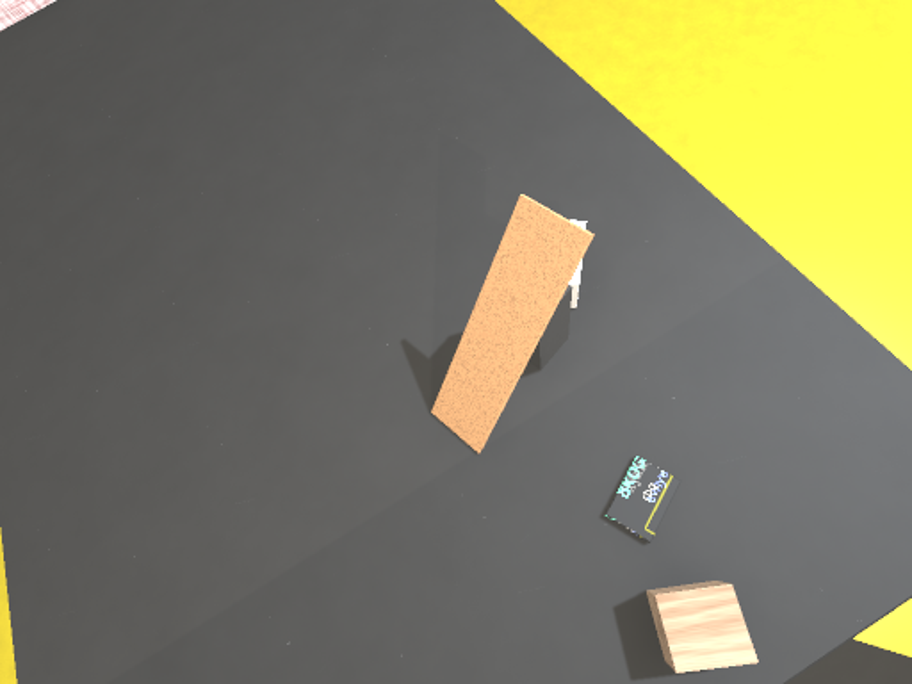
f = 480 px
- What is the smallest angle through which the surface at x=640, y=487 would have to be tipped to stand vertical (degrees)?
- 90°
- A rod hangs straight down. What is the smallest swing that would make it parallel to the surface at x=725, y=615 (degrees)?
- 90°
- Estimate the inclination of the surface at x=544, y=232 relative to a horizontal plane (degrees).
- 47°
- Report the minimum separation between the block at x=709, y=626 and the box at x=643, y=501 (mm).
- 33 mm
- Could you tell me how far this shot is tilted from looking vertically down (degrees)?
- 25°
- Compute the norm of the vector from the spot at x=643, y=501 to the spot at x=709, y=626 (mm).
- 92 mm
